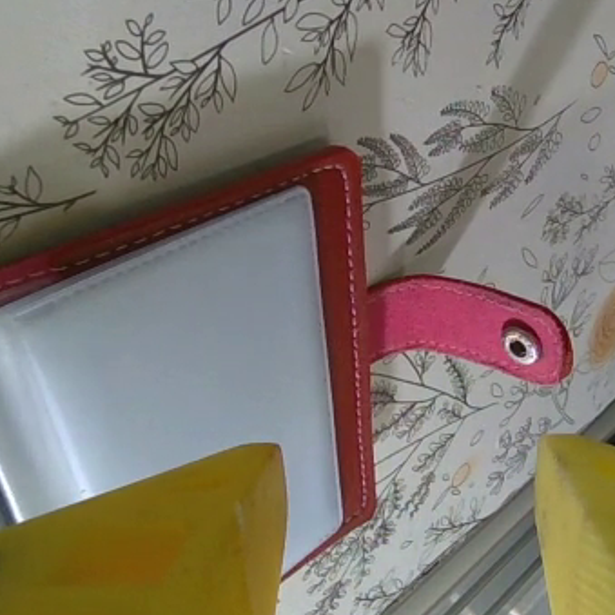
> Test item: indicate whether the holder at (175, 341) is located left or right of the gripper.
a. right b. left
b.
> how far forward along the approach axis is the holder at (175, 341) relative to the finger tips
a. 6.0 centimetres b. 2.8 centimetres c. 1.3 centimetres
b.
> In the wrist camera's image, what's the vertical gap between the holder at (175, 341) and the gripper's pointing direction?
0.1 centimetres up
